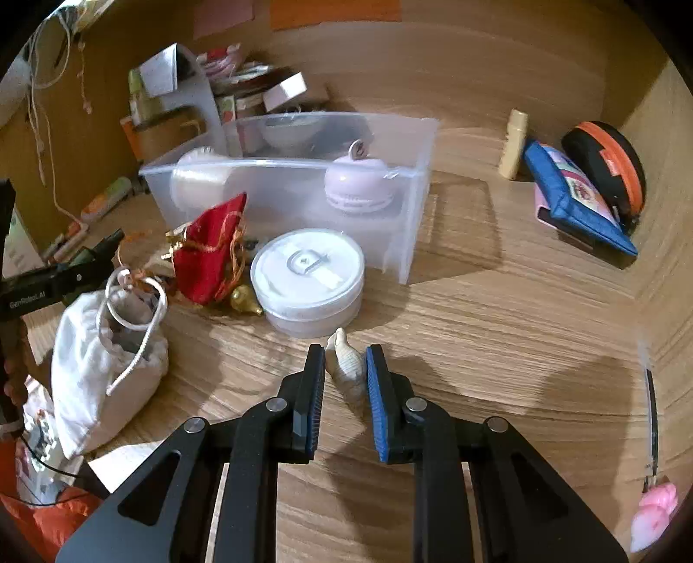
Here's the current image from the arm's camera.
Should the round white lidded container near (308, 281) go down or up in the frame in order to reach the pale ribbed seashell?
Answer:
down
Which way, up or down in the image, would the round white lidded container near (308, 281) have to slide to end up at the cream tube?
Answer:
up
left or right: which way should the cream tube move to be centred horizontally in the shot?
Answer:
left
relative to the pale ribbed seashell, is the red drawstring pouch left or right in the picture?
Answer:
left
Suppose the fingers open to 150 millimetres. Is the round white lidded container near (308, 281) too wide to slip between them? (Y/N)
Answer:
N
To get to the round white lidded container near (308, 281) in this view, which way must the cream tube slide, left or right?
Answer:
left
